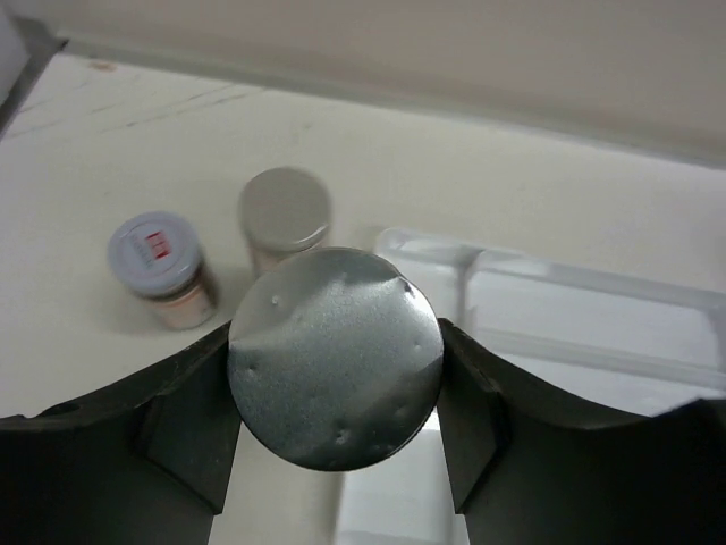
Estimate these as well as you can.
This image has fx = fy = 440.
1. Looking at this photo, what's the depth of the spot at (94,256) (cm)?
40.6
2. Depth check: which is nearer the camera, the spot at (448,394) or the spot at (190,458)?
spot at (190,458)
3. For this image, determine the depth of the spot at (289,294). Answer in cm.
12.4
